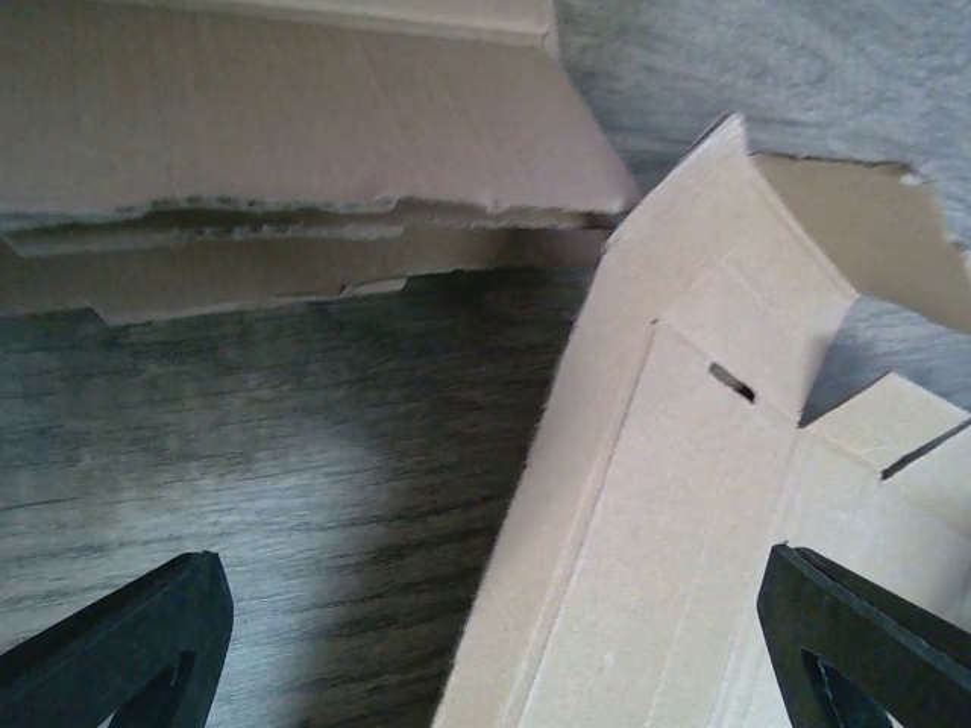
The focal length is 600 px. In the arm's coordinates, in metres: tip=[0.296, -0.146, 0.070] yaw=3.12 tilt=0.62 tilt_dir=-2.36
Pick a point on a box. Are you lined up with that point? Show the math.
Box: pixel (173, 135)
Spot straight below the gripper: (386, 505)
Error right in the image ~ -0.046 m
Error up in the image ~ 0.071 m
Image right, in the arm's axes = (cos(yaw), sin(yaw)) = (cos(3.12), sin(3.12)) = (-1.000, 0.022)
Image up, in the arm's axes = (-sin(yaw), cos(yaw)) = (-0.022, -1.000)
Move = error right * image right + error up * image up = -0.046 * (-1.000, 0.022) + 0.071 * (-0.022, -1.000) = (0.044, -0.072) m
Goal = tip + move = (0.296, -0.146) + (0.044, -0.072) = (0.340, -0.218) m
Length of the move = sqrt(0.044**2 + (-0.072)**2) = 0.084 m
Lined up (within 0.02 m)? 0.084 >= 0.02, so no
